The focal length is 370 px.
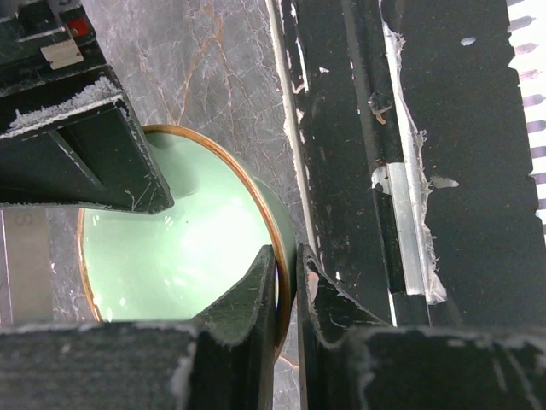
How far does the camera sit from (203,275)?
0.19m

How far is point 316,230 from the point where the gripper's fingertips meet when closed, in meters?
0.07

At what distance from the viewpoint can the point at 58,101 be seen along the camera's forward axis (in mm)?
114

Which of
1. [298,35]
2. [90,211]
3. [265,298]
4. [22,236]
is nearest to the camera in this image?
[265,298]

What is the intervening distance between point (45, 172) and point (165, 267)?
79 mm

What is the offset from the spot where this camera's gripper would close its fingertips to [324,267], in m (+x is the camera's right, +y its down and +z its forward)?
(0.025, 0.018, 0.068)

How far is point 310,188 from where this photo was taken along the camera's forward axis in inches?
8.57

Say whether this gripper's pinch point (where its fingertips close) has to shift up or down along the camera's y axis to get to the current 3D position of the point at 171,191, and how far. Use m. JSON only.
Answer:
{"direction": "up", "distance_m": 0.026}

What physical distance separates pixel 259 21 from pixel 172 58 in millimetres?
80

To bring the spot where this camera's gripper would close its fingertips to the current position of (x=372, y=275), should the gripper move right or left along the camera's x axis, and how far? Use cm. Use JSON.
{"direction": "right", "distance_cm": 4.9}

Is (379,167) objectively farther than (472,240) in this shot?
Yes

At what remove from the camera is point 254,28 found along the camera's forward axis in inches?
8.97

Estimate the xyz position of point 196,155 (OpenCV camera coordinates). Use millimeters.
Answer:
(-32, -21, 158)

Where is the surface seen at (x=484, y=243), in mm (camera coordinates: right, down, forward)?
(97, 18, 163)

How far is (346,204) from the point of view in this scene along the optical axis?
0.20 meters

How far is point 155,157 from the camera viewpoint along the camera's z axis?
0.552ft

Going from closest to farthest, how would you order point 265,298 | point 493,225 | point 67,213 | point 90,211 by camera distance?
point 265,298, point 493,225, point 90,211, point 67,213

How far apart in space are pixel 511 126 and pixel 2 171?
0.644 feet

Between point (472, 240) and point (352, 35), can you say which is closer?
point (472, 240)

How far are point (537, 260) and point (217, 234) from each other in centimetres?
14.5

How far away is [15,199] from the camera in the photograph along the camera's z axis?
0.439 feet

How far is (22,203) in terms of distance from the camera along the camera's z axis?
0.443 feet

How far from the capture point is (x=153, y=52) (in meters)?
0.28

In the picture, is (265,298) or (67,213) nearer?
(265,298)

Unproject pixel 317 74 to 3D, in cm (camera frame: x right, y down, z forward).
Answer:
(2.5, -7.3, 20.6)

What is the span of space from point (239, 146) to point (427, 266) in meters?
0.14

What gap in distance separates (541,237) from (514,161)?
0.112 feet
